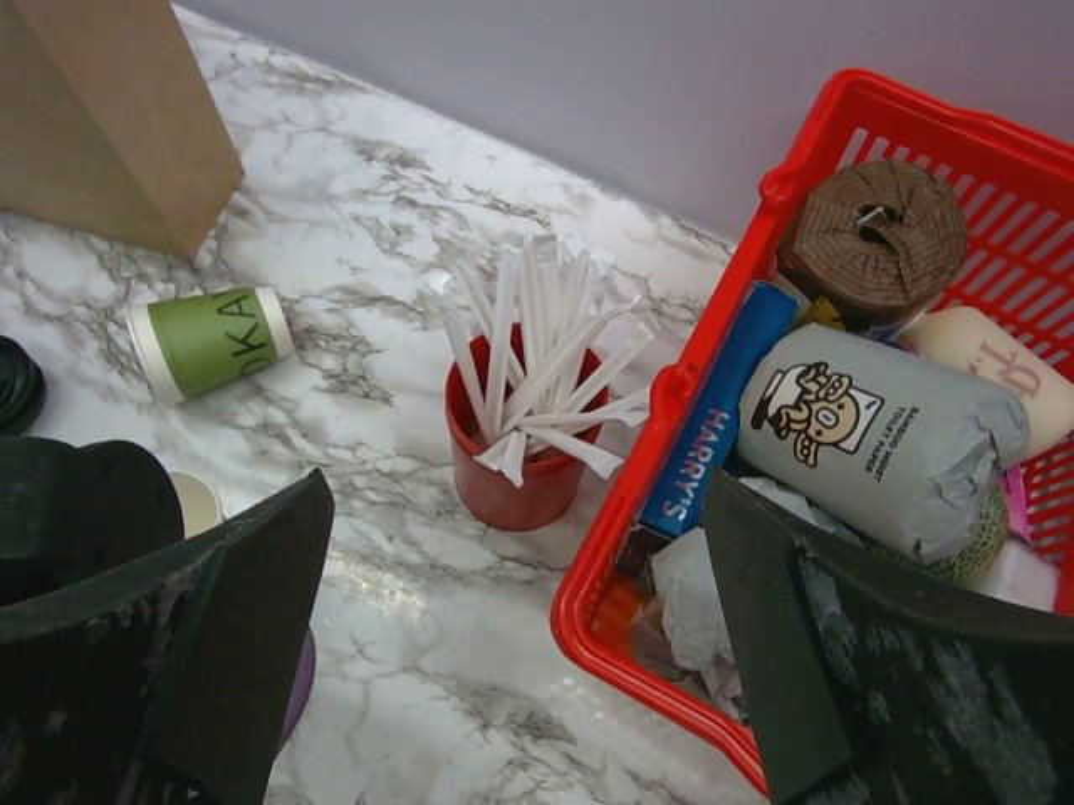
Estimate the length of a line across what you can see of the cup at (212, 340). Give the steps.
Physical span ~ 7.2 cm
Opposite edges: (196, 297), (228, 382)
Apparent span = sqrt((228 - 196)**2 + (382 - 297)**2) = 91 px
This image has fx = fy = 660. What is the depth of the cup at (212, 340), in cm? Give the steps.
Distance from the camera = focal length * physical span / apparent span = 660 * 7.2 / 91 = 52.2 cm
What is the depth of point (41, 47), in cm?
41.6
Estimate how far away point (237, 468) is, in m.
0.54
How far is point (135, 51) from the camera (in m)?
0.49
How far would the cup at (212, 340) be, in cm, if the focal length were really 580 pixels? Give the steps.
Distance from the camera = focal length * physical span / apparent span = 580 * 7.2 / 91 = 45.9 cm
